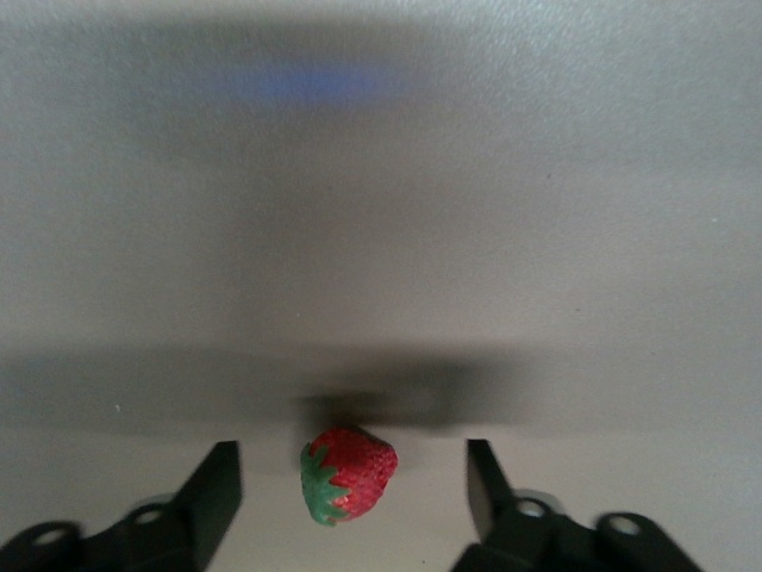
Q: Where is the red strawberry at pixel (348, 465) relative to my fingertips, in my own frame?
A: 0.1 inches to the left, 0.0 inches down, 0.2 inches back
